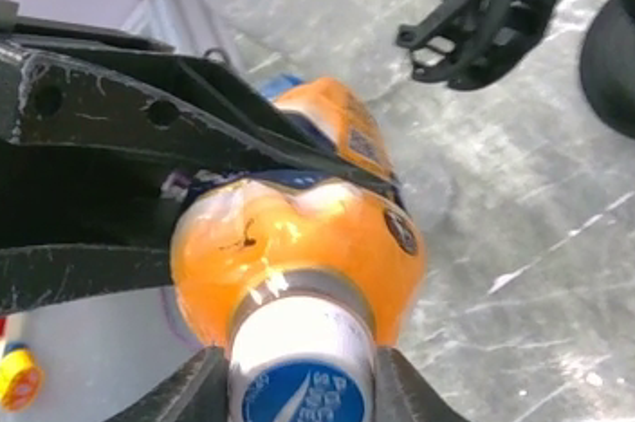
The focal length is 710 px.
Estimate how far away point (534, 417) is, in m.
0.440
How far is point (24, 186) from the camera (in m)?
0.188
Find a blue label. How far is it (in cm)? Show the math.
Pixel: (302, 410)
Opposite edges: (242, 410), (365, 410)
Apparent size = 365 - 242 = 123 px
Actual size ≈ 2.4 cm
Depth = focal length × actual size / apparent size = 710 × 2.4 / 123 = 13.9 cm
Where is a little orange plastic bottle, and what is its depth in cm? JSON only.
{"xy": [298, 267], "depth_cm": 15.8}
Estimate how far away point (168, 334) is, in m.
0.676
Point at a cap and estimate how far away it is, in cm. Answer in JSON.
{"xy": [302, 356], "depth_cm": 13.4}
